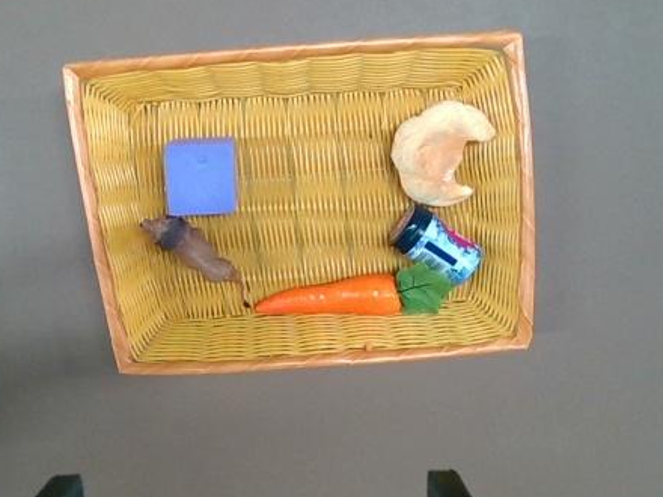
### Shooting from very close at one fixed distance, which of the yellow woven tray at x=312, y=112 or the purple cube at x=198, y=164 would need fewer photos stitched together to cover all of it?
the purple cube

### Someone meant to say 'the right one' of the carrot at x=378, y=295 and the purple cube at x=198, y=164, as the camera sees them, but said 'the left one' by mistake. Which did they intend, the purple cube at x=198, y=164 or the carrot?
the carrot

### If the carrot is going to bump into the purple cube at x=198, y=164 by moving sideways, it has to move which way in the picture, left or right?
left

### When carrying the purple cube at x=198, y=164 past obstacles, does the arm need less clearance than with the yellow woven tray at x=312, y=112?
yes

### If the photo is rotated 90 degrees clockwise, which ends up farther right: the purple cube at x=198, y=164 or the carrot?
the purple cube

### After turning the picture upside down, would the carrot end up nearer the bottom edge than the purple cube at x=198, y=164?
no

